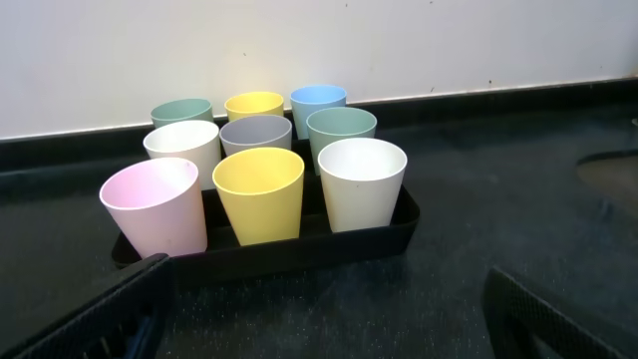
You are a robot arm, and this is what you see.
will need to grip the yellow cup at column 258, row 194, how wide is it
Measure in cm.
6.4 centimeters, roughly.
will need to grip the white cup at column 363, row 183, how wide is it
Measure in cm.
6.6 centimeters, roughly.
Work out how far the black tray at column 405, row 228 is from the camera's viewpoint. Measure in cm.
27.3 centimeters, roughly.
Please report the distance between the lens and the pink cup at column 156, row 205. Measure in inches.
Somewhere near 9.0 inches.
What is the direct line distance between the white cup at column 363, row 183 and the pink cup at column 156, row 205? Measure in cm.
~15.2 centimeters
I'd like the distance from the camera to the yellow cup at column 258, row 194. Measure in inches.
Depth: 9.3 inches.
